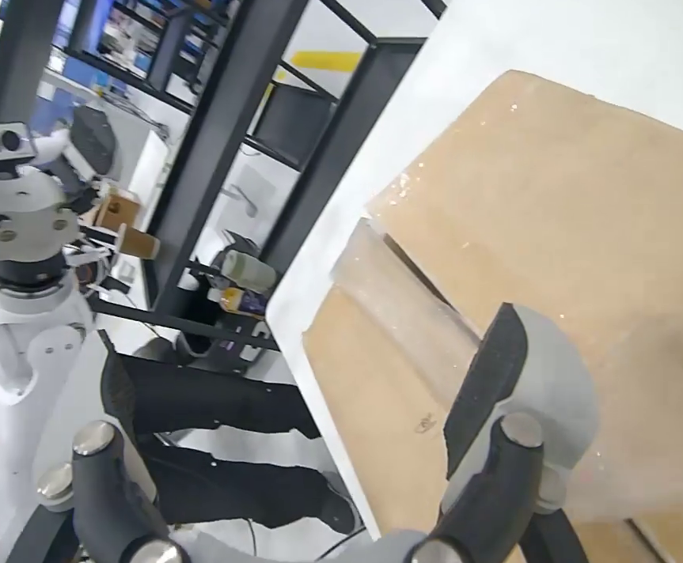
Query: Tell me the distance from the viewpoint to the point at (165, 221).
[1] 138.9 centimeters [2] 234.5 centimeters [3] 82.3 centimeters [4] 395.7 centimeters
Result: 3
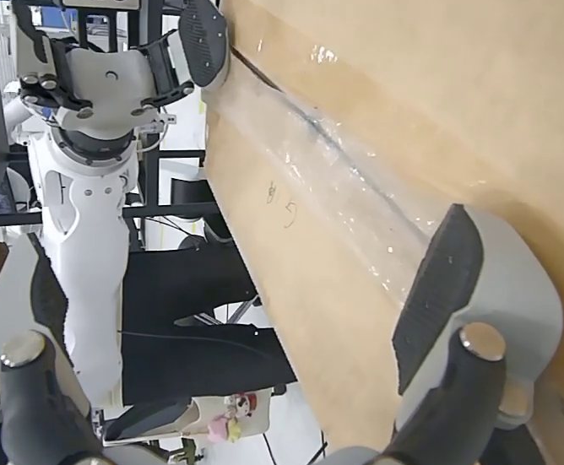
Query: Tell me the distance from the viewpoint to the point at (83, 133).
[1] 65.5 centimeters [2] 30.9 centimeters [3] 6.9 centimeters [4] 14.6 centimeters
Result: 2
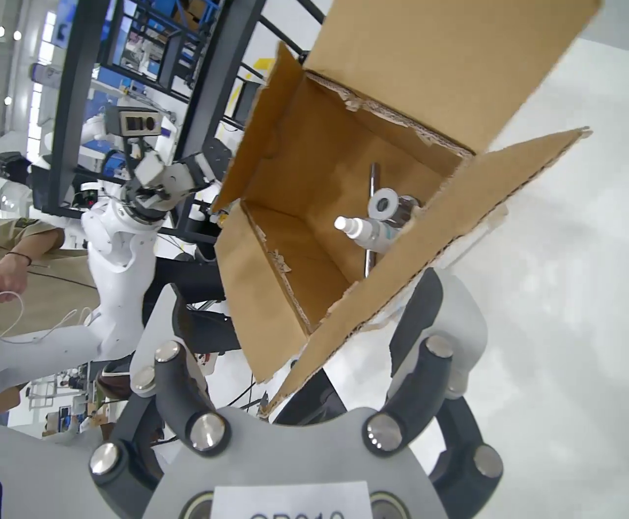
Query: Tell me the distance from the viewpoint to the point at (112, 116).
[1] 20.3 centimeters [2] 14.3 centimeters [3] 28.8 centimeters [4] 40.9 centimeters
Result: 3
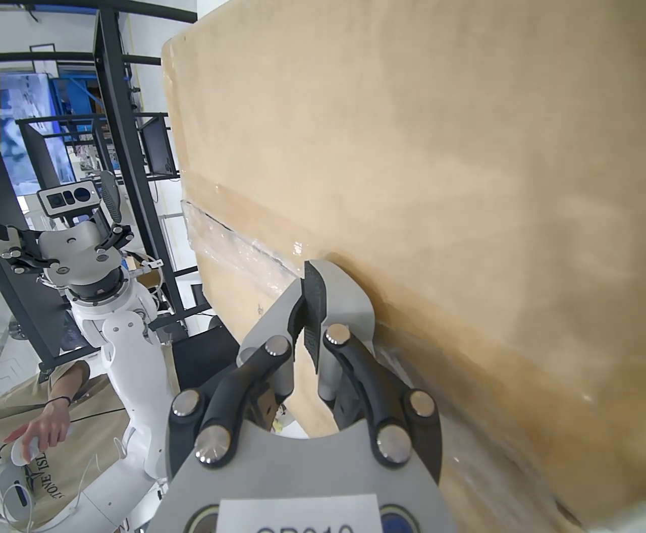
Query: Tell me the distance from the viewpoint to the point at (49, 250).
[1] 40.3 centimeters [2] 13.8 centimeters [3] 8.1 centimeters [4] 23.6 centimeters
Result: 4
